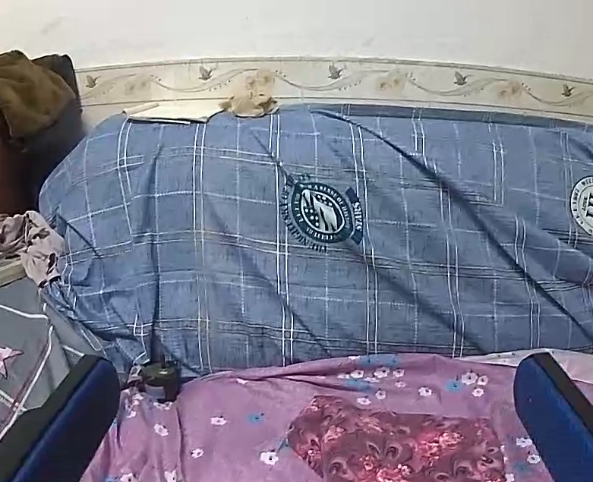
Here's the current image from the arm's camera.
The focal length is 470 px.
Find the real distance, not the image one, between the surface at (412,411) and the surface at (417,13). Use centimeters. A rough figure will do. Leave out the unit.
85
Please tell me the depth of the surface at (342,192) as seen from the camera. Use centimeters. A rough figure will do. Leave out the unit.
79
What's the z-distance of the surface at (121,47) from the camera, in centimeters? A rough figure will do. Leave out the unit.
100
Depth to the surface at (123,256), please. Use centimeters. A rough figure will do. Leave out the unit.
79
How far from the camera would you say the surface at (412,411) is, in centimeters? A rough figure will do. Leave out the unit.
67
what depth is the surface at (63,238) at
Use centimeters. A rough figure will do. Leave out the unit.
81
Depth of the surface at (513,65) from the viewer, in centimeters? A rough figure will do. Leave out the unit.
99
